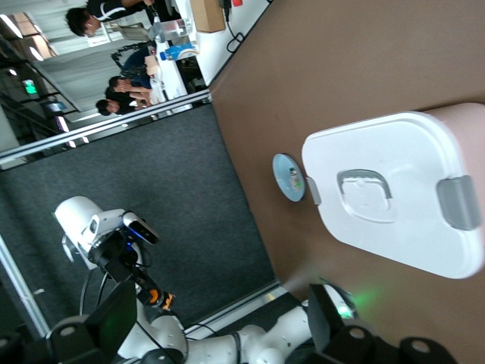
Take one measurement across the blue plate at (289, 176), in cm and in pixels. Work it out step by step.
Real size ≈ 18.2 cm
Opposite edges: (277, 154), (300, 199)
Size in the image = √((300 - 277)² + (199 - 154)²) = 51 px
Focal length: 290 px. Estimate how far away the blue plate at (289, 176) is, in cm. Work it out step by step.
Distance = focal length × real size / size in the image = 290 × 18.2 / 51 = 103.5 cm
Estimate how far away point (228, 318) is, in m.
1.64
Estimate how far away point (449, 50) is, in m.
0.43
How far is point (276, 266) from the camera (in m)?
1.67
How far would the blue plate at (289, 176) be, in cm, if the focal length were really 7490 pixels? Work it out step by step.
Distance = focal length × real size / size in the image = 7490 × 18.2 / 51 = 2672.9 cm
